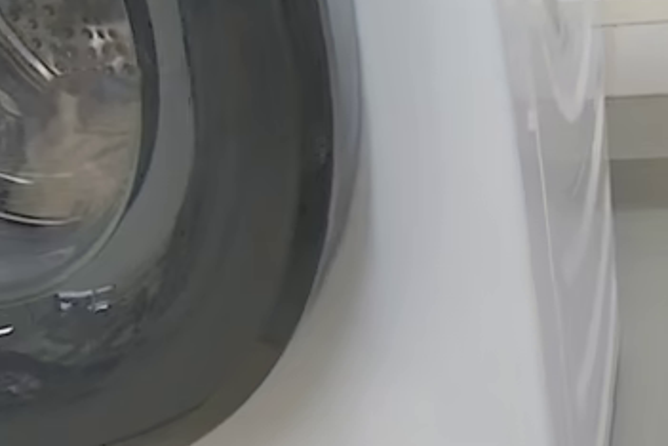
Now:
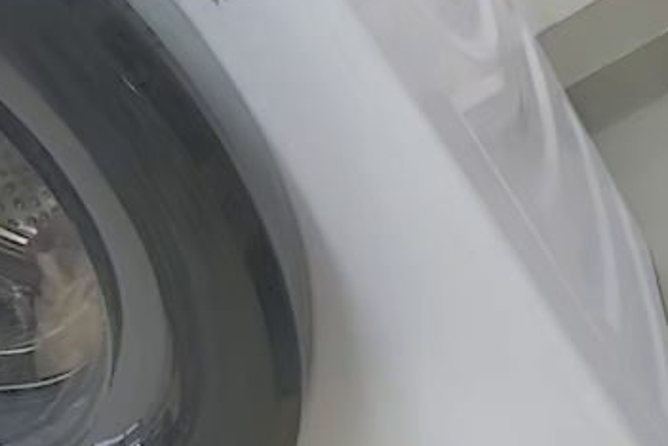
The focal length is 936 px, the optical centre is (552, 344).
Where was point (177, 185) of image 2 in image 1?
[269, 110]
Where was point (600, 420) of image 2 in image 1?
out of view
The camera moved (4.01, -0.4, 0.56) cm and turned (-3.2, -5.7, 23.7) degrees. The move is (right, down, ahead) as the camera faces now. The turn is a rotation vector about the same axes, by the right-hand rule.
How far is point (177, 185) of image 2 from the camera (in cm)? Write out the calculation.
Same point in image 1: (269, 110)
Lens distortion: small
With the camera's turn undone = (269, 110) rotated by (3.2, 5.7, -23.7) degrees = (284, 176)
Parallax in x = 284 - 177 = 107 px
Pixels from centre = 284 - 552 = -268 px
Depth = (focal length · move right - pixels from centre · move ahead) / parallax = (936 · 4.01 - (-268) · 0.56) / 107 = (3753.36 - (-150.08)) / 107 = 3903.44 / 107 = 36.5 cm
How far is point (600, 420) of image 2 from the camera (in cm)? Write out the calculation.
Same point in image 1: out of view, so can't triangulate
Depth ≈ 50.5 cm
